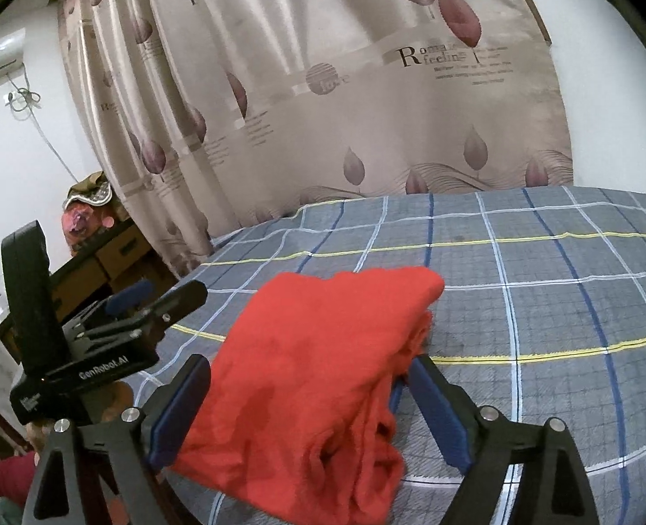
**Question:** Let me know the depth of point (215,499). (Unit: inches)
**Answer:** 5.8

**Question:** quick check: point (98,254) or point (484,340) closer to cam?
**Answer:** point (484,340)

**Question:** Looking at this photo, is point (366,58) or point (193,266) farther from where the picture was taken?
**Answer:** point (193,266)

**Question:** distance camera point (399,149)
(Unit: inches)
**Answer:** 21.0

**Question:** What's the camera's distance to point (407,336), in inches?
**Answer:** 6.9

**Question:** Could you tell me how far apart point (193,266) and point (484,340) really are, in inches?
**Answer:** 42.7

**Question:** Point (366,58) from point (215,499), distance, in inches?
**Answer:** 27.3

